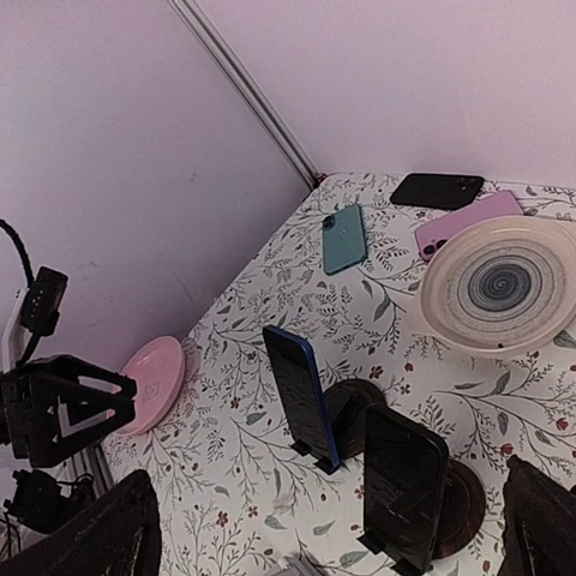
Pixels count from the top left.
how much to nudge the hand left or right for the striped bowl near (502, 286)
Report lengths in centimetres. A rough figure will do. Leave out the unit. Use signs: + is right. 19
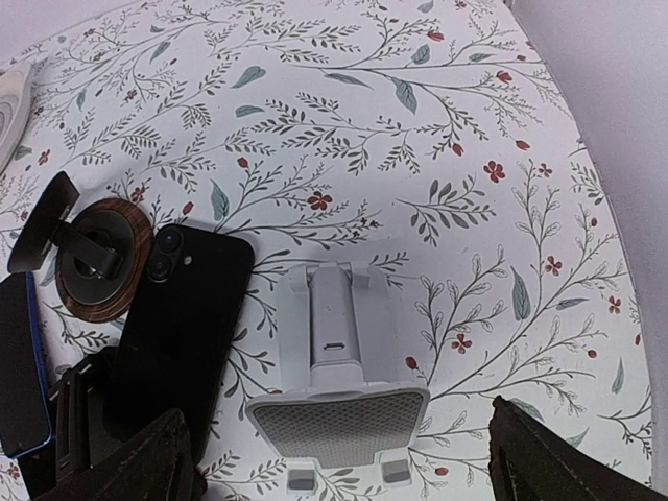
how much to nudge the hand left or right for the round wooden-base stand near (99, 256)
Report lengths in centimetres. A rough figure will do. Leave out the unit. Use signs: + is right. -15
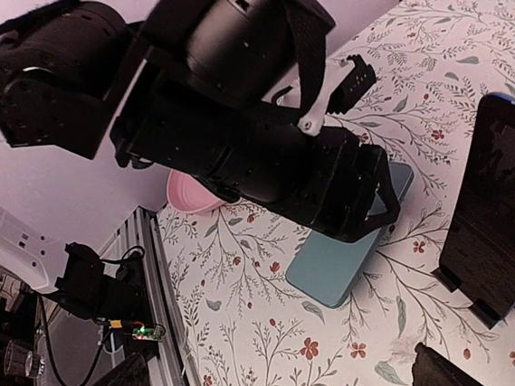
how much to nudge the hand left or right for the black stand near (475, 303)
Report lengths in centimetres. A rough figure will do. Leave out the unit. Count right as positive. 15
